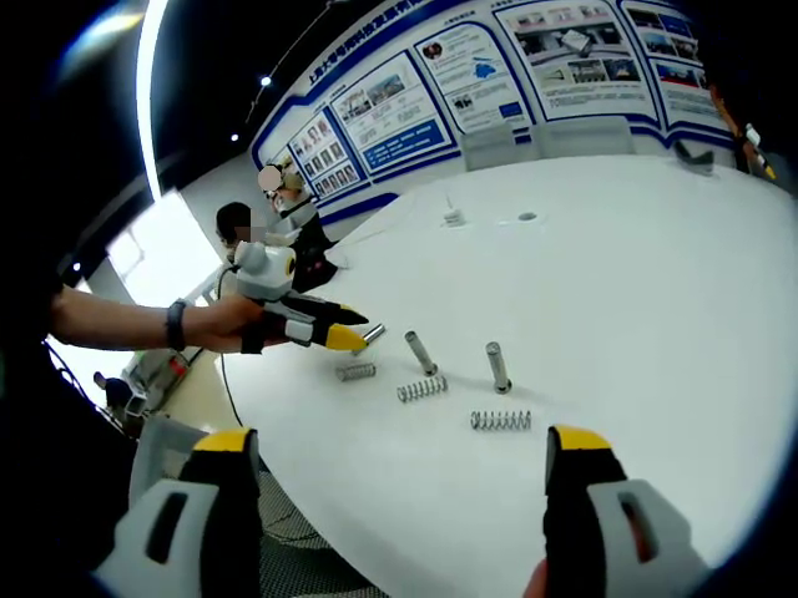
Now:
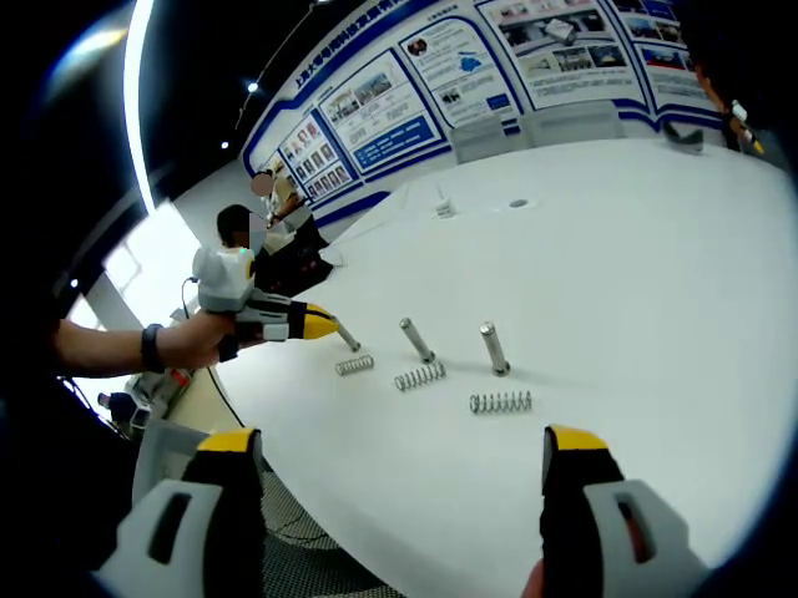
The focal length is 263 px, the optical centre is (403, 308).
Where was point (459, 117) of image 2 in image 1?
[470, 123]
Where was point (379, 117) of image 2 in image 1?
[390, 119]
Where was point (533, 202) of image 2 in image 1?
[541, 216]
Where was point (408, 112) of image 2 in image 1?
[419, 115]
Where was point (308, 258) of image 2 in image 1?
[313, 258]
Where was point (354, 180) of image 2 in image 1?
[362, 179]
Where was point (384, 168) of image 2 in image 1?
[393, 170]
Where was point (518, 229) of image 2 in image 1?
[525, 244]
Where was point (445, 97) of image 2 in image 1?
[458, 102]
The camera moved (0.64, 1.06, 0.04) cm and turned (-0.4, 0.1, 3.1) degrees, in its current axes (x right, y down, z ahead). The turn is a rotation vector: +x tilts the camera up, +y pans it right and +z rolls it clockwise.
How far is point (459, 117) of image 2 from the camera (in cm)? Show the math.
Same point in image 1: (470, 123)
Lens distortion: too large to triangulate
Estimated depth ≈ 174.3 cm
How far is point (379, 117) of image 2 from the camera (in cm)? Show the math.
Same point in image 1: (390, 119)
Lens distortion: too large to triangulate
Estimated depth ≈ 206.5 cm
